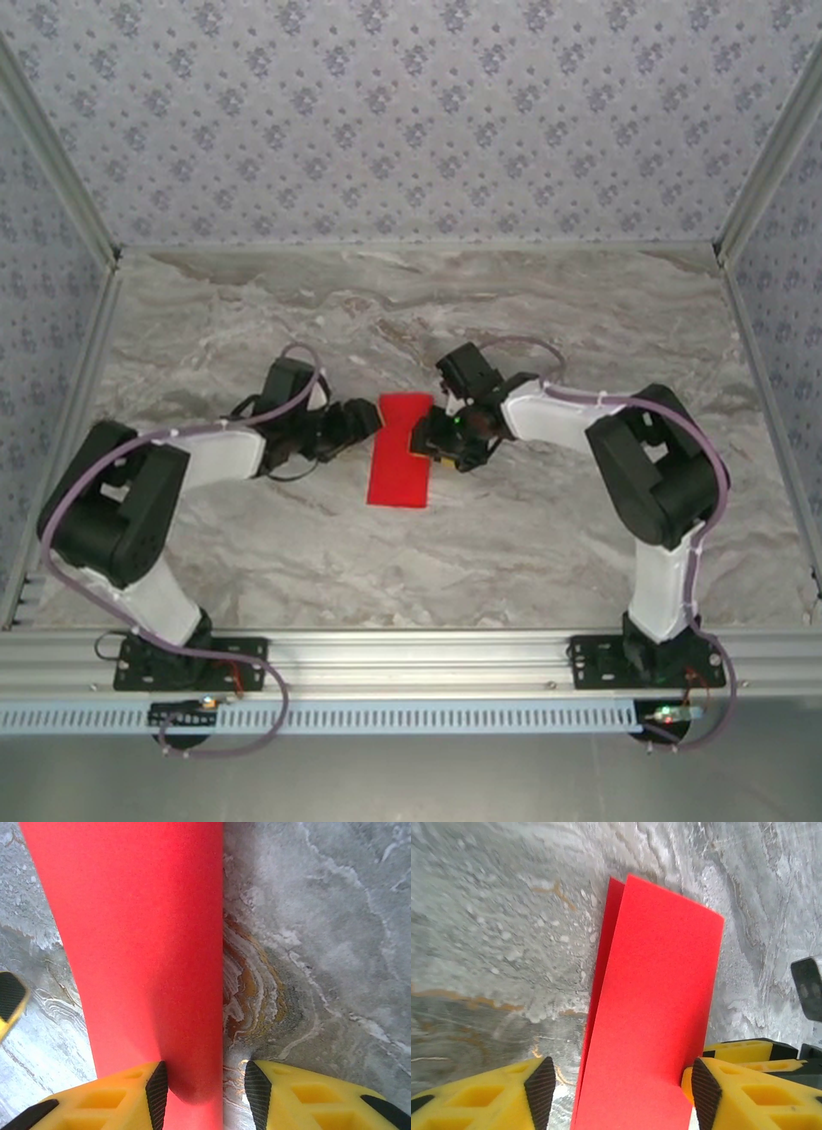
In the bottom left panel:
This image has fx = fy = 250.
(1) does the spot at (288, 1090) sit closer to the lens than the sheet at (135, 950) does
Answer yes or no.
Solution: yes
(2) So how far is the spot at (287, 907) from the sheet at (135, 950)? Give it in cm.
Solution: 5.2 cm
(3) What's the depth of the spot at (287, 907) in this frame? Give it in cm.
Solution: 6.8 cm
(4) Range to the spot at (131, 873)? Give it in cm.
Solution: 7.6 cm
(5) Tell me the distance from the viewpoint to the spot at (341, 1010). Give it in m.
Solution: 0.070 m
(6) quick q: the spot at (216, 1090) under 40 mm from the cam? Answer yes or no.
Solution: no
